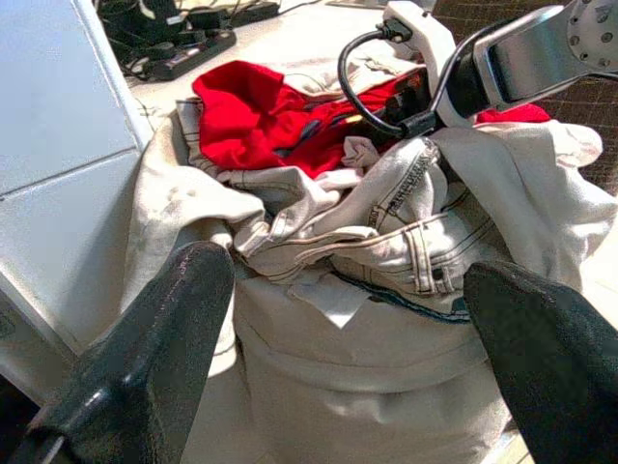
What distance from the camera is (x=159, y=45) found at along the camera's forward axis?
66.8 centimetres

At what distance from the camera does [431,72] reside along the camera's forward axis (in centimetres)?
30.1

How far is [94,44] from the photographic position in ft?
0.830

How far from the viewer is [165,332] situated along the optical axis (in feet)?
0.213

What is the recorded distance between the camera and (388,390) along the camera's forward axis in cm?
32.1

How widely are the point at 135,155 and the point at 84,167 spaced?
36 mm

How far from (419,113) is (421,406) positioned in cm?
23.7

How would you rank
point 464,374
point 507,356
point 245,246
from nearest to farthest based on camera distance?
point 507,356 → point 245,246 → point 464,374

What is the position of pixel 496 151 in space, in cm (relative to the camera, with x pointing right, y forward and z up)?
(13.1, 28.0, 5.7)

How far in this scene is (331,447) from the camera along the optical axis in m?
0.366

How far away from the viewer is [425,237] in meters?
0.262

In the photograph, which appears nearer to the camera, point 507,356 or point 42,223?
point 507,356

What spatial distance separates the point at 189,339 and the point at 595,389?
0.224 ft

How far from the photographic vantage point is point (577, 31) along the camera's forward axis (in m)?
0.241

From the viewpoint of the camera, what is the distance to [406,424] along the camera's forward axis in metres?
0.335

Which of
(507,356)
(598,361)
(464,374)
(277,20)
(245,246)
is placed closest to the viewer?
(598,361)

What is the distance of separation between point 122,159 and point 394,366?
0.866ft

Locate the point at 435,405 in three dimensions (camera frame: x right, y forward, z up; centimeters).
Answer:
(10.4, 33.3, -14.7)

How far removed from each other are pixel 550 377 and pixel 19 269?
0.331 metres

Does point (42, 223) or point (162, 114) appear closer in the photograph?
point (42, 223)

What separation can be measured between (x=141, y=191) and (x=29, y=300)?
0.428 ft

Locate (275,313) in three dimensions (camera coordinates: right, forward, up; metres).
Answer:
(-0.029, 0.314, -0.065)

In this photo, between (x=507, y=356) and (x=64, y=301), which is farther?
(x=64, y=301)
